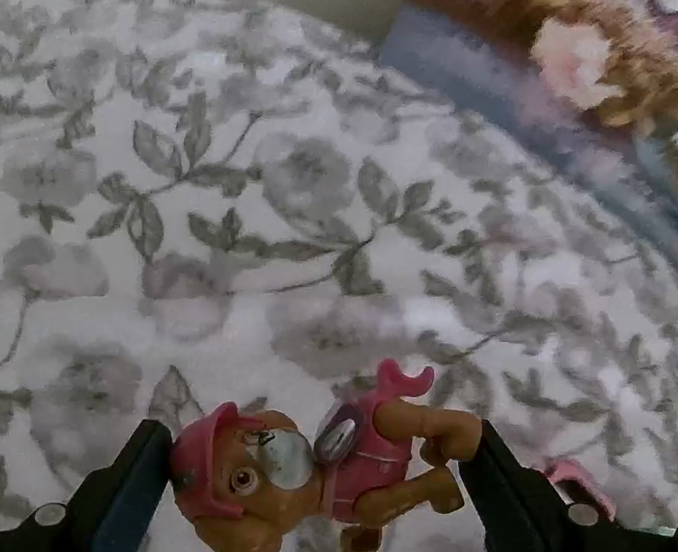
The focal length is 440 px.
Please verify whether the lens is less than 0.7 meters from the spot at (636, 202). Yes
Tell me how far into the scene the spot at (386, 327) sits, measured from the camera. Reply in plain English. Measured from the camera, the spot at (386, 327) is 0.238 meters away.
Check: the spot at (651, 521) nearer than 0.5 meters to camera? Yes
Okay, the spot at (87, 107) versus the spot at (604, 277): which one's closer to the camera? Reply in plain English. In this photo, of the spot at (87, 107) and the spot at (604, 277), the one closer to the camera is the spot at (87, 107).
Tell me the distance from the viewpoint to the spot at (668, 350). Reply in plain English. The range from the camera to the spot at (668, 350) is 0.302 meters.
